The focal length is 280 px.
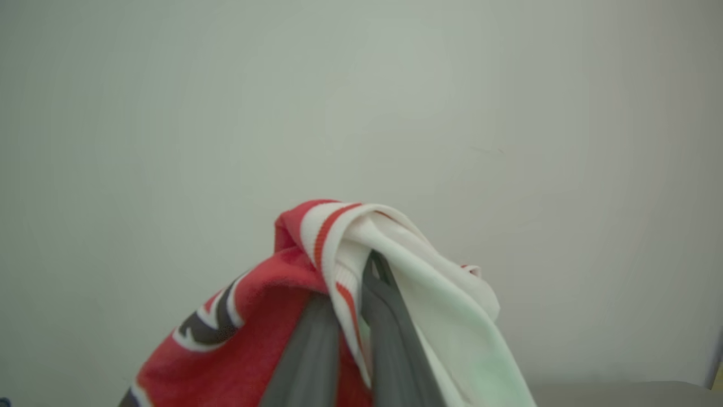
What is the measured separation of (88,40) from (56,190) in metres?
0.300

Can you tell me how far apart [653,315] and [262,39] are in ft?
4.279

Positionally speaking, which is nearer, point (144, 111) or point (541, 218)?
point (144, 111)

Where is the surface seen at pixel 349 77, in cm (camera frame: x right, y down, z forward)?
(-2.0, -26.5, 57.9)

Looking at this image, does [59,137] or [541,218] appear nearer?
[59,137]

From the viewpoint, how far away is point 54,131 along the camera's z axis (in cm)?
50.9

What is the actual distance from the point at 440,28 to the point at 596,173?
55.4 centimetres

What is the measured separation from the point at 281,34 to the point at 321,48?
0.275ft

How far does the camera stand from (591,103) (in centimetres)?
67.1

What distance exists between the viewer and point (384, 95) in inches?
23.34

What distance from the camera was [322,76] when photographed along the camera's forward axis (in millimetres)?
571

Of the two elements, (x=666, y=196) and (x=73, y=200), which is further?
(x=666, y=196)

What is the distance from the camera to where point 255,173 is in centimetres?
58.1

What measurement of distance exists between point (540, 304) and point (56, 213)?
113.3 centimetres

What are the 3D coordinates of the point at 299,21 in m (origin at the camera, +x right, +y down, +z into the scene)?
(-0.121, -0.364, 0.544)

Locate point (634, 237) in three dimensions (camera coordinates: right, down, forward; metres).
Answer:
(0.778, 0.096, 0.747)

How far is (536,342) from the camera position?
73.2 centimetres

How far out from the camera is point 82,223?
533 millimetres

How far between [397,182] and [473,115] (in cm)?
23.4

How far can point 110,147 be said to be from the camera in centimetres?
52.9

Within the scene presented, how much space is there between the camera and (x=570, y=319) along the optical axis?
74.2cm
